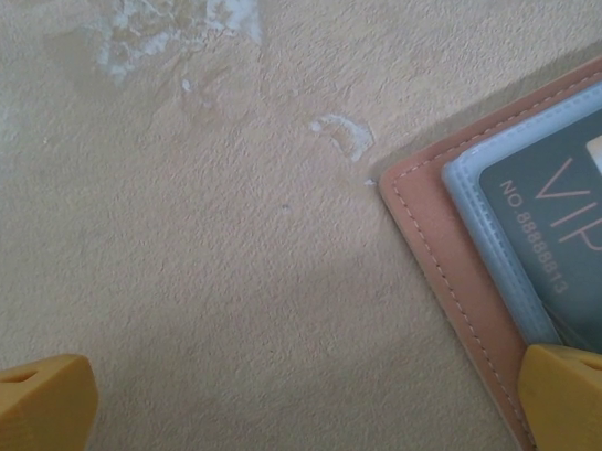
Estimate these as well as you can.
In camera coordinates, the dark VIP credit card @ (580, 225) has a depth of 0.088 meters.
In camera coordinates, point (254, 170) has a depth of 0.103 meters.
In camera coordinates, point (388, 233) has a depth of 0.101 meters.
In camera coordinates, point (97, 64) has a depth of 0.106 meters.
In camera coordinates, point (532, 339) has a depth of 0.091 meters.
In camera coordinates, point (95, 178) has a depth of 0.104 meters.
